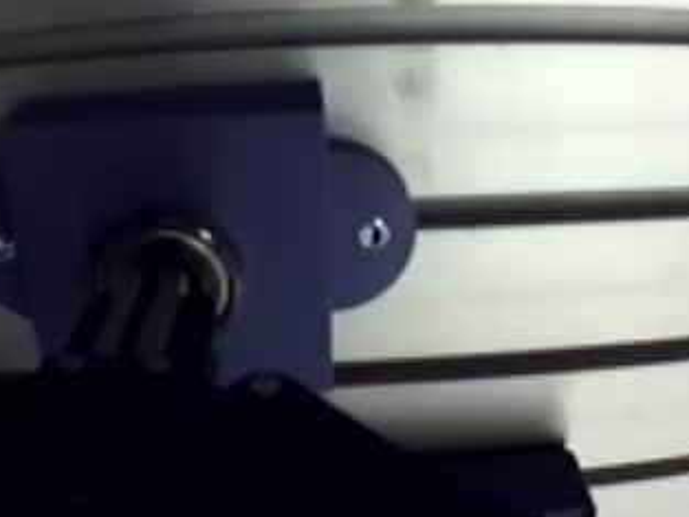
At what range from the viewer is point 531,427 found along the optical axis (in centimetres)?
25.7

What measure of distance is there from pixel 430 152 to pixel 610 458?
0.416 feet

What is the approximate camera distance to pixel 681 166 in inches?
8.55

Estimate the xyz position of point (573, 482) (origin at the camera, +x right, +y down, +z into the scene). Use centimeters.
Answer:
(6.9, 6.8, 24.2)

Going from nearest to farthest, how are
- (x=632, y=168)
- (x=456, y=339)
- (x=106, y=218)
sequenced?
(x=106, y=218) → (x=632, y=168) → (x=456, y=339)

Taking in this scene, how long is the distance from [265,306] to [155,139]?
0.160 ft

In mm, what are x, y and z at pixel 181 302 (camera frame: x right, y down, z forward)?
(-33, 9, 168)

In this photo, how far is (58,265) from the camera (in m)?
0.195

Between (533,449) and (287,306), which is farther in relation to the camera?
(533,449)

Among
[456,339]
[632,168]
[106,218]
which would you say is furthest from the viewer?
[456,339]

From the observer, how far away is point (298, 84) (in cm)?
19.7

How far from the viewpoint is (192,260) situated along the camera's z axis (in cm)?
18.6

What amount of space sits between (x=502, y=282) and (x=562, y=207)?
26 millimetres

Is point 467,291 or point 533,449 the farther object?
point 533,449

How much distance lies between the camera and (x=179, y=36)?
19.9 centimetres

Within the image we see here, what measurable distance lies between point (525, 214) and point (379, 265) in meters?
0.044

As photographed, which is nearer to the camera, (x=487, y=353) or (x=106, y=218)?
(x=106, y=218)

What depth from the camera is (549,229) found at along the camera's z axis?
225 millimetres

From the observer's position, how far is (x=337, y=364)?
0.812 feet

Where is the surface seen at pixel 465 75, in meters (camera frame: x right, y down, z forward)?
(0.030, -0.045, 0.204)

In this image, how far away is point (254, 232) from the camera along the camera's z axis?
194mm

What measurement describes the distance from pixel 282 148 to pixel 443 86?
0.151ft

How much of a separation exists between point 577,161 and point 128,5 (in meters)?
0.121
